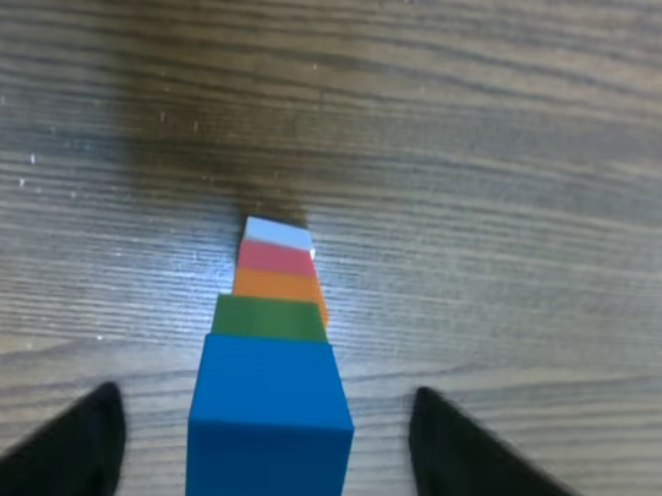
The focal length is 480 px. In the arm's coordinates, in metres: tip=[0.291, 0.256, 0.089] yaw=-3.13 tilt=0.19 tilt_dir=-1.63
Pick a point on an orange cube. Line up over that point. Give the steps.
Orange cube: pixel (279, 284)
Spot straight below the gripper: (264, 262)
Error right in the picture ≈ 0.004 m
Error up in the picture ≈ 0.014 m (measured parallel to the ground, though from here the point appears below the landing spot)
Picture right, in the arm's axes = (cos(yaw), sin(yaw)) = (cos(-3.13), sin(-3.13)) = (-1.000, -0.012)
Picture up, in the arm's axes = (-sin(yaw), cos(yaw)) = (0.012, -1.000)
Move = error right × picture right + error up × picture up = 0.004 × (-1.000, -0.012) + 0.014 × (0.012, -1.000) = (-0.004, -0.014) m
New position = tip + move = (0.291, 0.256) + (-0.004, -0.014) = (0.287, 0.242) m
Distance to move = √((-0.004)² + (-0.014)²) = 0.015 m
Lined up before the move (within 0.02 m)? 0.015 < 0.02, so yes
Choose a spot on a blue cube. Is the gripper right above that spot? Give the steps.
Blue cube: pixel (269, 440)
Spot straight below the gripper: (264, 262)
Error right in the picture ≈ 0.000 m
Error up in the picture ≈ 0.011 m (measured parallel to the ground, though from here the point appears below the landing spot)
Picture right, in the arm's axes = (cos(yaw), sin(yaw)) = (cos(-3.13), sin(-3.13)) = (-1.000, -0.012)
Picture up, in the arm's axes = (-sin(yaw), cos(yaw)) = (0.012, -1.000)
Move = error right × picture right + error up × picture up = 0.000 × (-1.000, -0.012) + 0.011 × (0.012, -1.000) = (0.000, -0.011) m
New position = tip + move = (0.291, 0.256) + (0.000, -0.011) = (0.291, 0.245) m
Distance to move = √(0.000² + (-0.011)²) = 0.011 m
Lined up (within 0.02 m)? 0.011 < 0.02, so yes
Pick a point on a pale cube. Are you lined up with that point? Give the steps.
Pale cube: pixel (279, 233)
Spot straight below the gripper: (264, 262)
Error right in the picture ≈ 0.005 m
Error up in the picture ≈ 0.017 m
Picture right, in the arm's axes = (cos(yaw), sin(yaw)) = (cos(-3.13), sin(-3.13)) = (-1.000, -0.012)
Picture up, in the arm's axes = (-sin(yaw), cos(yaw)) = (0.012, -1.000)
Move = error right × picture right + error up × picture up = 0.005 × (-1.000, -0.012) + 0.017 × (0.012, -1.000) = (-0.005, -0.017) m
New position = tip + move = (0.291, 0.256) + (-0.005, -0.017) = (0.286, 0.239) m
Distance to move = √((-0.005)² + (-0.017)²) = 0.018 m
Lined up (within 0.02 m)? 0.018 < 0.02, so yes
